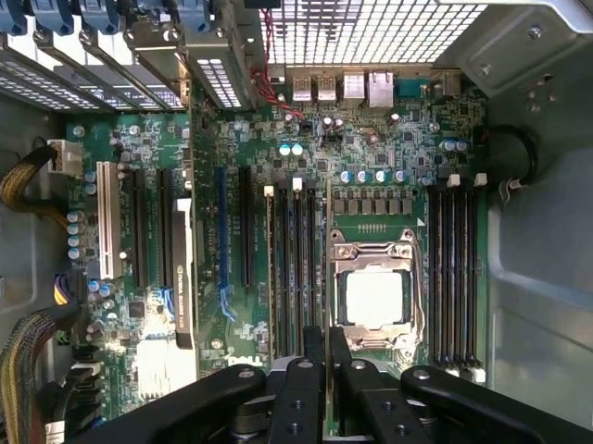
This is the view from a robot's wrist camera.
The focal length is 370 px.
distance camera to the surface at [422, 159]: 281 mm
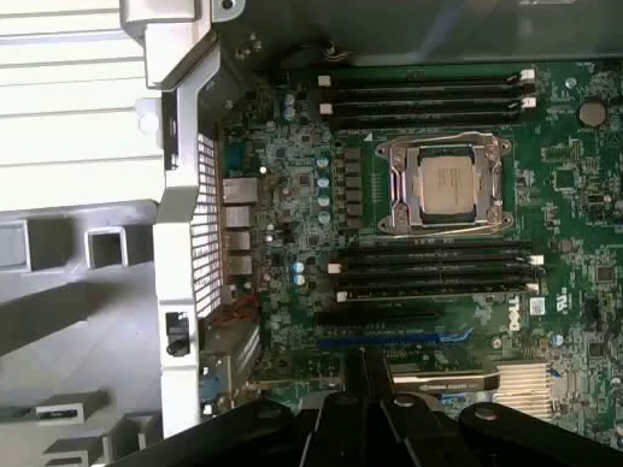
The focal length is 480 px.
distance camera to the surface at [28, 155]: 385 mm
